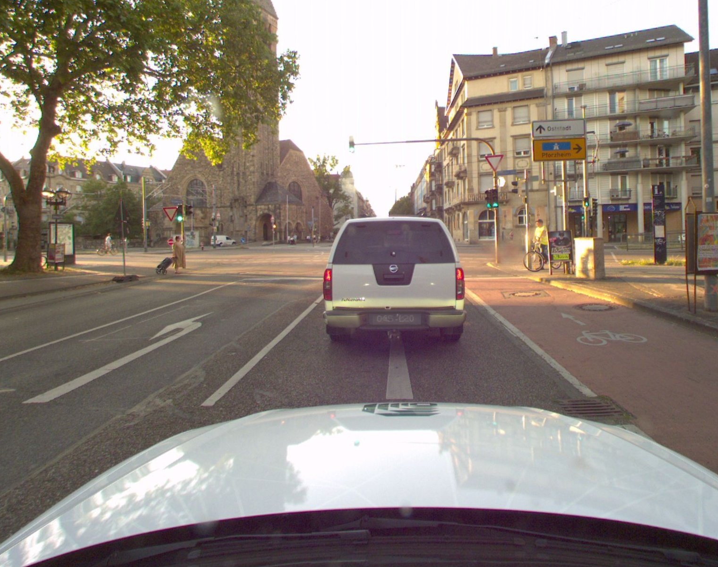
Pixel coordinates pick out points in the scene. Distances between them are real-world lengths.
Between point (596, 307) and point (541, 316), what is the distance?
114cm

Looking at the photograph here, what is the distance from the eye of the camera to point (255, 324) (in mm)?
8035

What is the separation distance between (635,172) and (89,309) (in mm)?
47111

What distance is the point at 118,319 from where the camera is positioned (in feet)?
31.1

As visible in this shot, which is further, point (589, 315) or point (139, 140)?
point (139, 140)

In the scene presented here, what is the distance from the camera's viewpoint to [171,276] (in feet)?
65.4

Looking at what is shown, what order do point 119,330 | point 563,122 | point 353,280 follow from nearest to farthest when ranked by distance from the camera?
point 353,280
point 119,330
point 563,122

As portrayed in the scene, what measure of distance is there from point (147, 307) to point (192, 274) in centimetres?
965

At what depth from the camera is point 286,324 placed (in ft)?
25.8

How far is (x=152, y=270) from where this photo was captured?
23.0 meters

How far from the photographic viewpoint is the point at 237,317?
870 cm

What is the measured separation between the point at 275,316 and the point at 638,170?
4586 cm

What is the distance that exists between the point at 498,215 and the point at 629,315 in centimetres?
4328

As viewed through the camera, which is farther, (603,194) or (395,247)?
(603,194)

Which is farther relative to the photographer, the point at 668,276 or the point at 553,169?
the point at 553,169

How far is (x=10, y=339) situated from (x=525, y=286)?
10.5 metres

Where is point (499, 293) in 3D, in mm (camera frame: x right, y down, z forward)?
(3330, 215, 10620)

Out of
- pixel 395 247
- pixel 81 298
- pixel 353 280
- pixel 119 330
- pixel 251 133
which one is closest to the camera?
pixel 353 280

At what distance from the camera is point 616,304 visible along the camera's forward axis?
321 inches

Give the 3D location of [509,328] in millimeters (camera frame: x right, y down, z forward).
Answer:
(2383, 681, 7140)

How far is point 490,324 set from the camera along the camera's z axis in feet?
24.8

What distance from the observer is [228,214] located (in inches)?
3181

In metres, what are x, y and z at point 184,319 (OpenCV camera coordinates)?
(-3.21, 0.61, 8.97)
